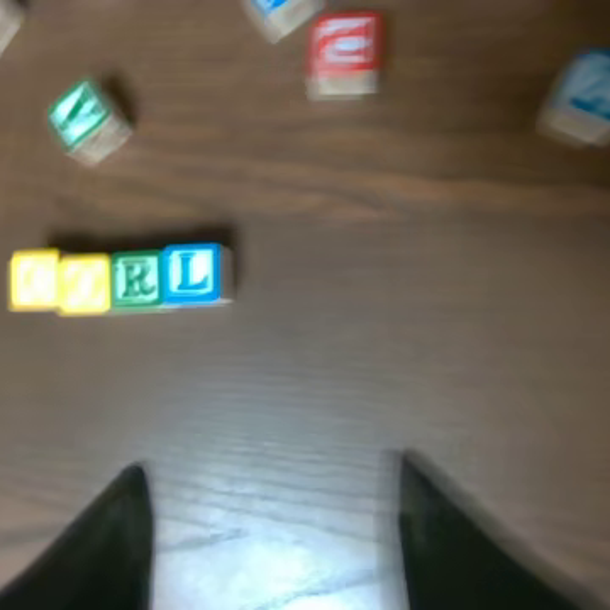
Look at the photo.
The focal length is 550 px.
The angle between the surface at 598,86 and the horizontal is 4 degrees.
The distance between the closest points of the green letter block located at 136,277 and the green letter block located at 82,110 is 0.06 meters.
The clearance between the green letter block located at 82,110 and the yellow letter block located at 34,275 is 0.06 meters.
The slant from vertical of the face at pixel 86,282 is 90 degrees.
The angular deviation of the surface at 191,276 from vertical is 88 degrees.
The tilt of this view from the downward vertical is 6 degrees.
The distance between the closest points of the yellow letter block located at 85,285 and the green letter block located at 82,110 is 0.06 meters.
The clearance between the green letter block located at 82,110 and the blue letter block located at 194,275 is 0.08 meters.
